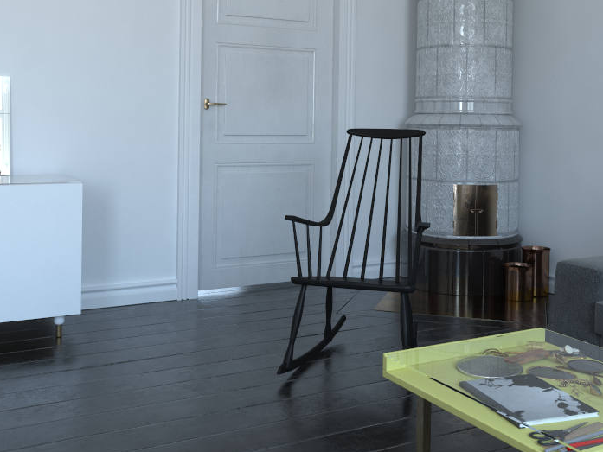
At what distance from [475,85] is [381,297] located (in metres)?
1.39

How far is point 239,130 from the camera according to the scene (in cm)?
457

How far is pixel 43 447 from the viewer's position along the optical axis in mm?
2528

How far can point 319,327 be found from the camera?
3914 mm

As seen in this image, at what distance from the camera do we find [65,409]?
2.84 m

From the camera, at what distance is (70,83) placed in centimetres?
402

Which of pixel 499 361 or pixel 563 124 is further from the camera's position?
pixel 499 361

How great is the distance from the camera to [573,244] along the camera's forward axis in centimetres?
456

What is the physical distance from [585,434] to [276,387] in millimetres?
7834

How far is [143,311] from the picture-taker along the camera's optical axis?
4.19m

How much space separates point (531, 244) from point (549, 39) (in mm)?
1293

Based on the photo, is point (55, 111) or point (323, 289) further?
point (323, 289)

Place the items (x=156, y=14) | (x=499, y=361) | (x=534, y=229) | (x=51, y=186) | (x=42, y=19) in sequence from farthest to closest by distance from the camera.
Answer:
(x=499, y=361)
(x=534, y=229)
(x=156, y=14)
(x=42, y=19)
(x=51, y=186)

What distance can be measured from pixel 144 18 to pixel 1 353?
1.89 meters

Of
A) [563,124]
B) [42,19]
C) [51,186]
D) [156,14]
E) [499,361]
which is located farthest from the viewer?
[499,361]

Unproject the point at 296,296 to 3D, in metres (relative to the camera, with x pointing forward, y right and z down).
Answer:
(4.58, -0.03, 0.40)

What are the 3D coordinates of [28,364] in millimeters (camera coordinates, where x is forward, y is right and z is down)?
(3317, -1143, 570)

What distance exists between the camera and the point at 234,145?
4.57 meters

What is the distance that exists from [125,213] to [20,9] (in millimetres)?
1218

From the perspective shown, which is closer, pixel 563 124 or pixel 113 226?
pixel 113 226

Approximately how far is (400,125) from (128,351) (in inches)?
95.8

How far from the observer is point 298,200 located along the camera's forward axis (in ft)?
15.8

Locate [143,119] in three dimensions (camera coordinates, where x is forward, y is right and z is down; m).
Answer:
(4.23, -0.88, -0.59)
